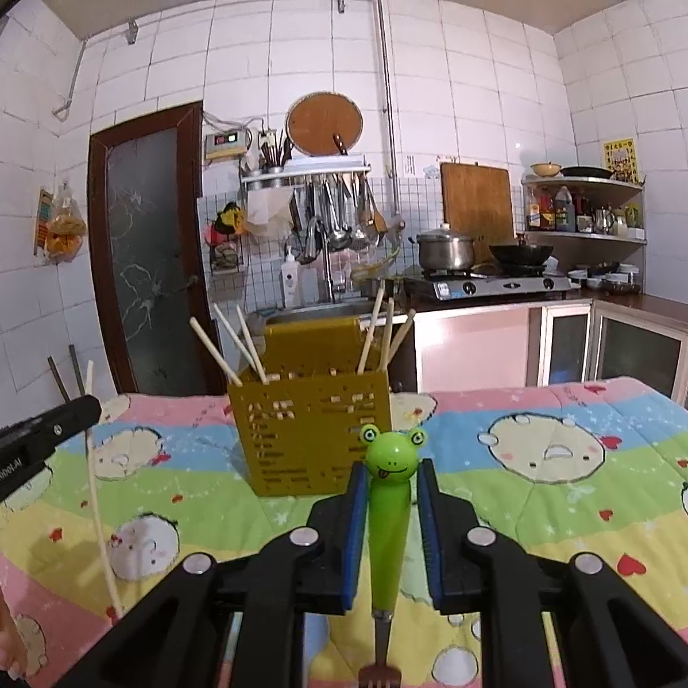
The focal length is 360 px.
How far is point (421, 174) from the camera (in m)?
1.590
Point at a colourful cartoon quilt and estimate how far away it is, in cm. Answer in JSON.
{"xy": [604, 467], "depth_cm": 32.3}
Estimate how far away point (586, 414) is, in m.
0.432
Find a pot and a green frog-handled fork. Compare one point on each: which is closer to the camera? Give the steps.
Pot: at (441, 247), depth ≈ 136.4 cm
Green frog-handled fork: at (390, 460), depth ≈ 11.9 cm
Comparison: 11.9 < 136.4
Closer: green frog-handled fork
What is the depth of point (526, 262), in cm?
145.9
